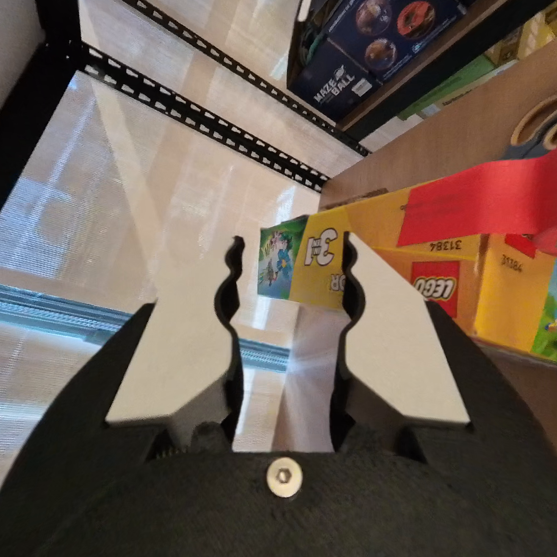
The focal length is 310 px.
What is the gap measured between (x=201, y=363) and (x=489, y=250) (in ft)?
0.323

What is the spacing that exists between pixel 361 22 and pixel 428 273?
658 mm

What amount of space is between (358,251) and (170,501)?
93 mm

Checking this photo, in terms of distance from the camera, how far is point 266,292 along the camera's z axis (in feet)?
0.809

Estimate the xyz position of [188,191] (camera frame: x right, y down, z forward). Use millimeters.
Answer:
(-179, -178, 619)

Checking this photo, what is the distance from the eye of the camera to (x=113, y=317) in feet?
1.765

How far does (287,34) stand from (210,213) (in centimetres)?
55.8

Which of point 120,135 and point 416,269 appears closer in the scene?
point 416,269

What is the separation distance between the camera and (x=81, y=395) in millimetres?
71

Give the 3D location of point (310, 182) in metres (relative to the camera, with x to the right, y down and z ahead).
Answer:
(0.084, -0.247, 0.765)

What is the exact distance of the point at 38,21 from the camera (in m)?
0.485

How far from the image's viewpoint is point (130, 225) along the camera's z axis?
1.844 feet

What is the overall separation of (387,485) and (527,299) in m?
0.099

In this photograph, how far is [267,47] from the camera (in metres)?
0.745

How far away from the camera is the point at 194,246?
615 mm

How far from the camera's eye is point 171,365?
76 mm

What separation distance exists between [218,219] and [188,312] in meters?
0.576

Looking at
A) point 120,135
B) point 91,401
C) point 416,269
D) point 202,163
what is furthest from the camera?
point 202,163

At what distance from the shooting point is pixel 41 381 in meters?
0.484

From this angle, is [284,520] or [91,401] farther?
[91,401]

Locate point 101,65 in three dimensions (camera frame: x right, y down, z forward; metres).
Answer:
(-0.319, -0.388, 0.553)

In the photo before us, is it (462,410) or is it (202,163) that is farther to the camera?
(202,163)

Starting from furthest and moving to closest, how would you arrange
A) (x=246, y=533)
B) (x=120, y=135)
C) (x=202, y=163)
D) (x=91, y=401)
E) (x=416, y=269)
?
(x=202, y=163)
(x=120, y=135)
(x=416, y=269)
(x=91, y=401)
(x=246, y=533)
